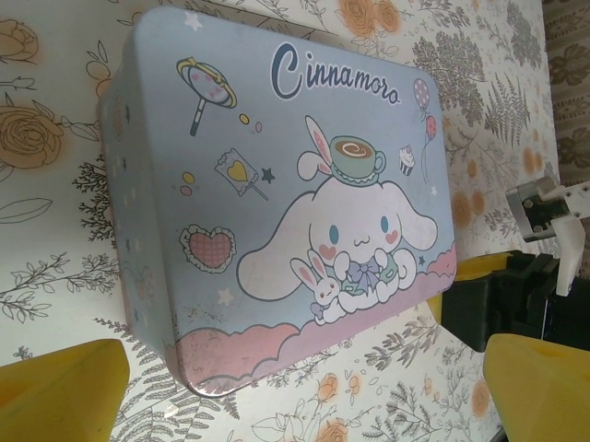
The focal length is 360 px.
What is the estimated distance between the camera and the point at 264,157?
132 millimetres

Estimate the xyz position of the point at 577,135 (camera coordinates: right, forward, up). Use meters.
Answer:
(0.476, 0.606, 0.146)

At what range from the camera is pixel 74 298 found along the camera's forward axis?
0.511ft

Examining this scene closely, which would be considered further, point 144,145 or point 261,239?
point 261,239

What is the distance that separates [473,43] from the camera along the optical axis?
0.418 m

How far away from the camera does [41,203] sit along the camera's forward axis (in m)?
0.150

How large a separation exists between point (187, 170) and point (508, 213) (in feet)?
1.492

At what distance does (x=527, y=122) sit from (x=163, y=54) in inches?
21.89

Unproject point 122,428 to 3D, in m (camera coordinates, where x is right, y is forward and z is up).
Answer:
(-0.082, 0.165, -0.096)

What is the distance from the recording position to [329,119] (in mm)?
154

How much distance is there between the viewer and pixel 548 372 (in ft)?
0.231

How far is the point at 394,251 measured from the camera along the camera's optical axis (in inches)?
7.05

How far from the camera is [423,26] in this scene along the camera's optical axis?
13.78 inches

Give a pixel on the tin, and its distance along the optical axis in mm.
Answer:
(276, 203), 135 mm

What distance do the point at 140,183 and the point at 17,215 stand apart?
68 mm

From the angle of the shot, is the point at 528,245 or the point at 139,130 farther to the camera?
the point at 528,245

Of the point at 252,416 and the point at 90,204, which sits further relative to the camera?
the point at 252,416

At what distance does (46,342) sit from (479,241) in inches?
15.65
